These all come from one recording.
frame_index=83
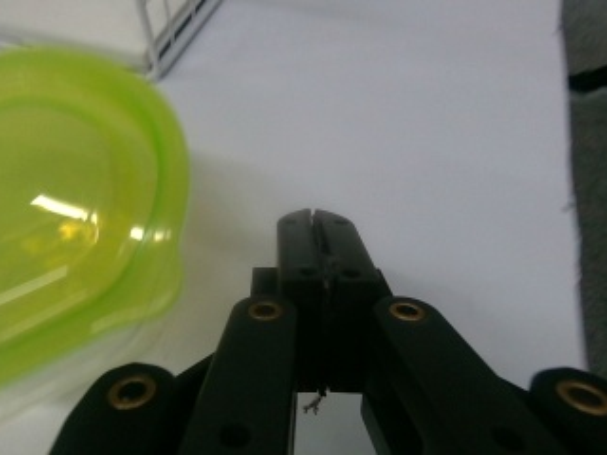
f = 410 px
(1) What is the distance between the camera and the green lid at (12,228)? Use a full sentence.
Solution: Along the camera's viewing axis, the green lid at (12,228) is 114 mm out.
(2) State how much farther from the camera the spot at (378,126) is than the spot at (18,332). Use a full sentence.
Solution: Measured from the camera, the spot at (378,126) sits behind the spot at (18,332) by 104 mm.
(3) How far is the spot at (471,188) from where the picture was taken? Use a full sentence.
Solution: Looking through the camera, the spot at (471,188) is about 183 mm away.
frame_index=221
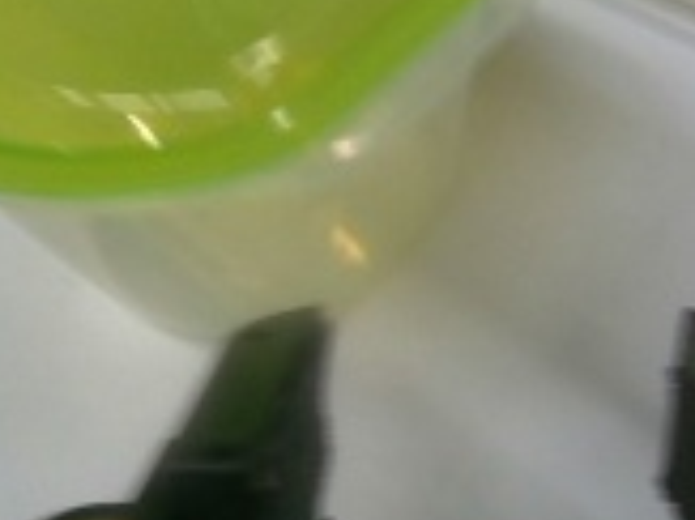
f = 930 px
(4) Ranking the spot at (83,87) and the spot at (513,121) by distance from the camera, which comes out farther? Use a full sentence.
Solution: Of the spot at (83,87) and the spot at (513,121), the one farther from the camera is the spot at (513,121).
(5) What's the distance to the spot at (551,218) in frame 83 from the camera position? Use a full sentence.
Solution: The range from the camera to the spot at (551,218) in frame 83 is 177 mm.
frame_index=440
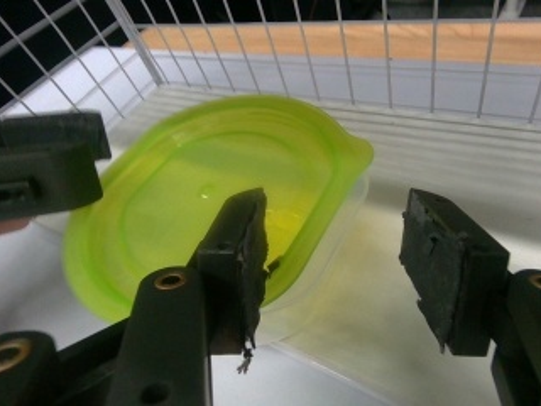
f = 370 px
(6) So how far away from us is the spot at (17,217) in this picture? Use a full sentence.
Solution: The distance from the camera to the spot at (17,217) is 134 mm.
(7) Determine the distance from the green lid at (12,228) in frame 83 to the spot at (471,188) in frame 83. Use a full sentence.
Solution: The spot at (471,188) in frame 83 lies at a distance from the green lid at (12,228) in frame 83 of about 173 mm.
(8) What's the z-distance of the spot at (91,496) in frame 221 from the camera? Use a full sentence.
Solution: Seen from the camera, the spot at (91,496) in frame 221 lies at a depth of 169 mm.
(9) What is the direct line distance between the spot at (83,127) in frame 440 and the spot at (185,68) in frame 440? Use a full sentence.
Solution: The actual distance between the spot at (83,127) in frame 440 and the spot at (185,68) in frame 440 is close to 212 mm.
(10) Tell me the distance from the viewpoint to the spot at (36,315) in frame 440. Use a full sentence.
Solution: The distance between the lens and the spot at (36,315) in frame 440 is 225 mm.
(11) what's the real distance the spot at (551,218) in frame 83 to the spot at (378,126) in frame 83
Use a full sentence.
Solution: Measured point to point, the spot at (551,218) in frame 83 and the spot at (378,126) in frame 83 are 83 mm apart.
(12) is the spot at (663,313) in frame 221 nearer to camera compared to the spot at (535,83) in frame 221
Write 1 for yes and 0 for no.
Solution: 1
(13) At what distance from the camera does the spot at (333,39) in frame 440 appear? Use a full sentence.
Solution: The distance from the camera to the spot at (333,39) in frame 440 is 353 mm.
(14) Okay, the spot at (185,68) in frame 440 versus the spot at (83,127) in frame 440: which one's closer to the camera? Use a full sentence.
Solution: Of the spot at (83,127) in frame 440 and the spot at (185,68) in frame 440, the one nearer the lens is the spot at (83,127) in frame 440.
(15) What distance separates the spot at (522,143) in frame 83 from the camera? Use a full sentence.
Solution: From where the picture was taken, the spot at (522,143) in frame 83 is about 199 mm away.
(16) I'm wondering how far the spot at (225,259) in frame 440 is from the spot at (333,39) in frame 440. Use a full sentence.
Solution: The direct distance between the spot at (333,39) in frame 440 and the spot at (225,259) in frame 440 works out to 338 mm.
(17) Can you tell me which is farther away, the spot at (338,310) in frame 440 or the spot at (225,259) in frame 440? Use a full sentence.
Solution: Comparing the spot at (225,259) in frame 440 and the spot at (338,310) in frame 440, the more distant object is the spot at (338,310) in frame 440.
